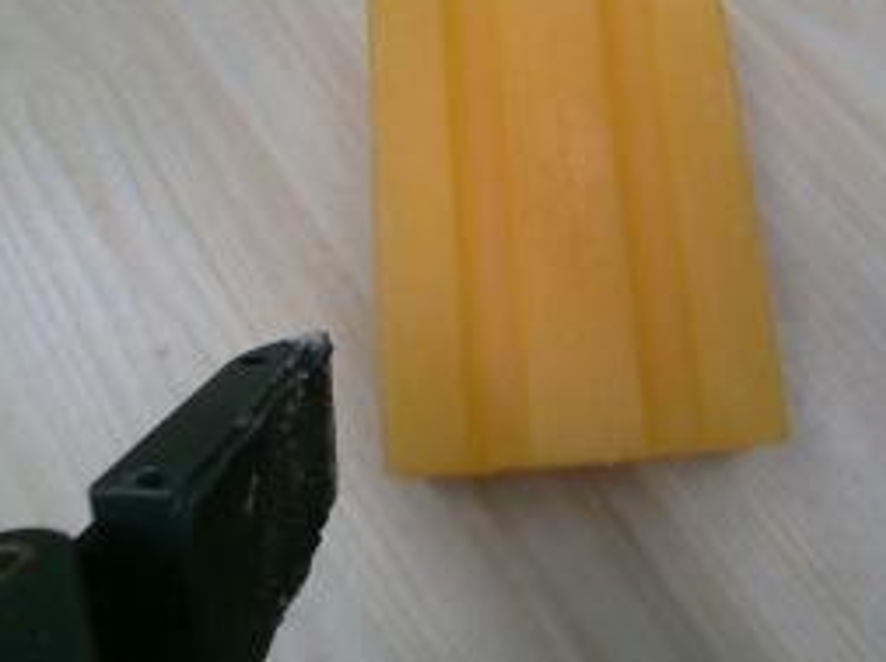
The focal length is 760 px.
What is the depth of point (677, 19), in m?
0.149
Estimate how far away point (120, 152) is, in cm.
17.1
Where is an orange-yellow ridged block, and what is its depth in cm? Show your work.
Pixel: (576, 327)
Edges: (374, 209), (748, 182)
Size in pixels = √((748 - 374)² + (209 - 182)²) = 375 px
Real size ≈ 6.9 cm
Depth = focal length · real size / size in pixels = 760 · 6.9 / 375 = 14.0 cm
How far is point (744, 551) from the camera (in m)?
0.158
